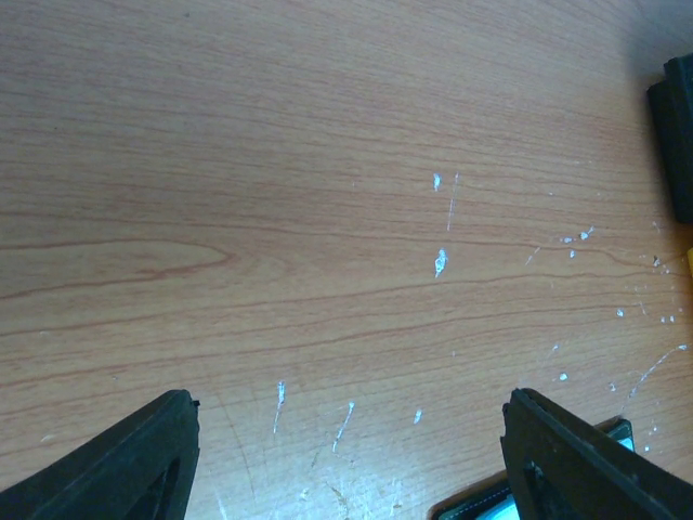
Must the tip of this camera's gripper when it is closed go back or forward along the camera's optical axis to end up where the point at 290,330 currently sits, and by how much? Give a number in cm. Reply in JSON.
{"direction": "forward", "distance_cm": 7.0}

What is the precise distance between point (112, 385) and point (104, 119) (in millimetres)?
87

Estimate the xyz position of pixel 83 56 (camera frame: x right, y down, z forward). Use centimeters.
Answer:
(-8.4, -6.6, 13.6)

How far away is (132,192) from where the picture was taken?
141mm

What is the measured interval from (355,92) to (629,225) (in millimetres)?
214

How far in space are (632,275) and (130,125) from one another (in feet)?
0.988

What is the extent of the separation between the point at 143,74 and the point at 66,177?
0.143 feet

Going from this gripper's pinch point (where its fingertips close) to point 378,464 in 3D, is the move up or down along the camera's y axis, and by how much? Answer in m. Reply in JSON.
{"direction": "down", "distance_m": 0.052}

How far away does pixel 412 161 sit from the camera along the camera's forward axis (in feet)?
0.644

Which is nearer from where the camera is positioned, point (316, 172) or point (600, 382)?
point (316, 172)

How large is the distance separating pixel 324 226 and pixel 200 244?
0.162 feet

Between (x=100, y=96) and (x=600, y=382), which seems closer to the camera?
(x=100, y=96)

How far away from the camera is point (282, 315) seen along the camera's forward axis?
16.3 cm

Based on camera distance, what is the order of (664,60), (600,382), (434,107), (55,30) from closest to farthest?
(55,30)
(434,107)
(600,382)
(664,60)

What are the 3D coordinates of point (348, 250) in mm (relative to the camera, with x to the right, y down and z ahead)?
(2, -4, 178)

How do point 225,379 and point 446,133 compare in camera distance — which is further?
point 446,133

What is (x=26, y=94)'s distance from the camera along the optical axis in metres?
0.128

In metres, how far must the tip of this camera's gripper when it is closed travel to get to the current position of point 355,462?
0.093

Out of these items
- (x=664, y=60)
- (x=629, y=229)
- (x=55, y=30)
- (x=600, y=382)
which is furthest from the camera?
(x=664, y=60)

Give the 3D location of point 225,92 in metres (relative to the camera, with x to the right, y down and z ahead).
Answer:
(-0.044, -0.063, 0.157)

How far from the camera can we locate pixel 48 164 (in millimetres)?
130

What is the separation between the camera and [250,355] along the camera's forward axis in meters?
0.157

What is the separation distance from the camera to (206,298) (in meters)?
0.151

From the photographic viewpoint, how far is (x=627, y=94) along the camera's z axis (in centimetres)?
28.6

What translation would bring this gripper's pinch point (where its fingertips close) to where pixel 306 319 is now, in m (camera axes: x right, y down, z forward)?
(-0.016, -0.012, 0.073)

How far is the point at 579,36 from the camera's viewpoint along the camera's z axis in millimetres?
264

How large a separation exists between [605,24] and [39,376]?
0.362m
